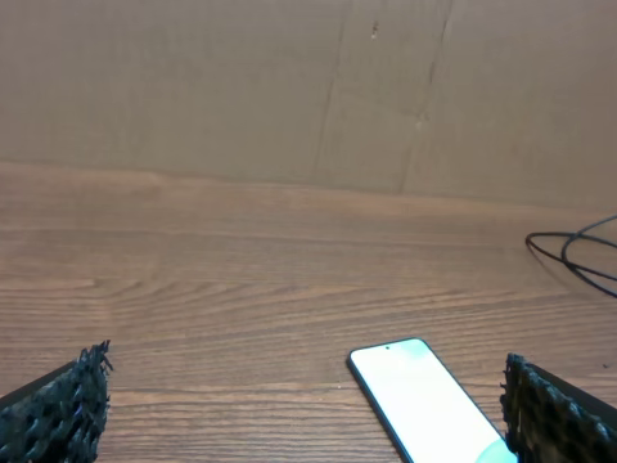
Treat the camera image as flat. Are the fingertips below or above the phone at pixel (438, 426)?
above
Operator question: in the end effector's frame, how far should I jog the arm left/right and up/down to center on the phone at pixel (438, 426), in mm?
91 to the right / 177 down
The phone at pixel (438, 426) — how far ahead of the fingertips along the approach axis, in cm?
13.0
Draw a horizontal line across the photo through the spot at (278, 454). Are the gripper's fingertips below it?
no
